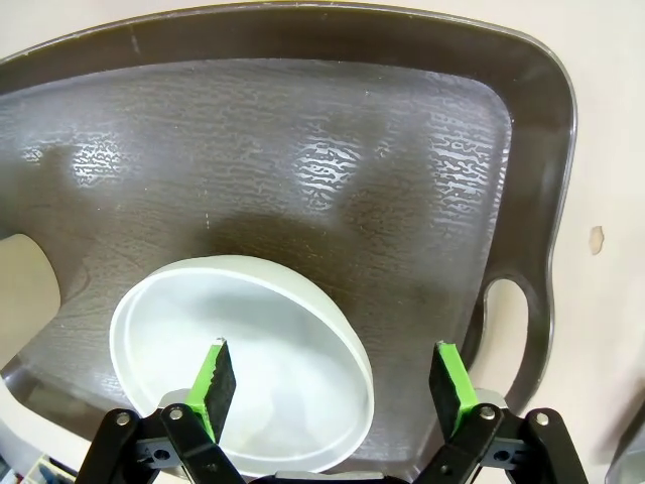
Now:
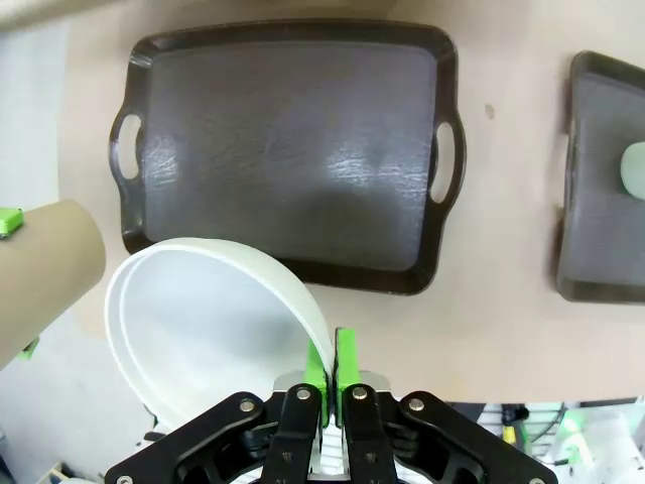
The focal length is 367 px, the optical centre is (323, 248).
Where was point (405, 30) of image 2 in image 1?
[445, 35]
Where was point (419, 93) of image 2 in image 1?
[462, 199]
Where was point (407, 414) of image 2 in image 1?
on the gripper
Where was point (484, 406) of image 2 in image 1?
out of view
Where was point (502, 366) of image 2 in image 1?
out of view
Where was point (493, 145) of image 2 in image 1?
[585, 303]
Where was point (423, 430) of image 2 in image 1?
on the gripper
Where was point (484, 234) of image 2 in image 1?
hidden
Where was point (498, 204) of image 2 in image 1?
[562, 390]
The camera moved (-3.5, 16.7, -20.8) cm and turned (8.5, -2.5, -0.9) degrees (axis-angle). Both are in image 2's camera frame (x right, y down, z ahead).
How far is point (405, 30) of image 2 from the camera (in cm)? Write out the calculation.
In image 1: (445, 35)
Lens distortion: too large to triangulate
Depth ≈ 32.9 cm
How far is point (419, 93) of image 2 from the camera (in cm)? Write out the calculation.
In image 1: (462, 199)
Lens distortion: too large to triangulate
Depth ≈ 35.8 cm
